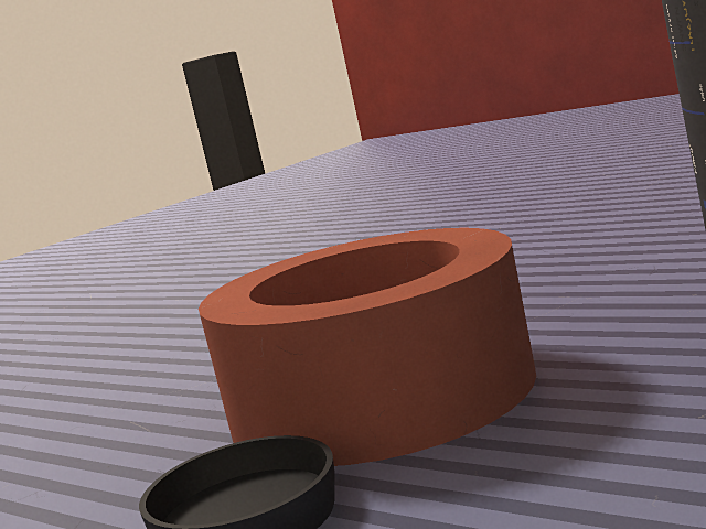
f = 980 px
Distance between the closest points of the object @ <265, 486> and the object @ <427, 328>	0.5 centimeters
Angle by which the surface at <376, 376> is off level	90°
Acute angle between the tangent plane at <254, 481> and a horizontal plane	0°
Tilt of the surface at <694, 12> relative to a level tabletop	88°
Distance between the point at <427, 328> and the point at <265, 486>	6.8 centimeters
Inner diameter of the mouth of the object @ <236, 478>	5.3 centimeters
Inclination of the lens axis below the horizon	12°
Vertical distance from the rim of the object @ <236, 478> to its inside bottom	1.0 centimeters
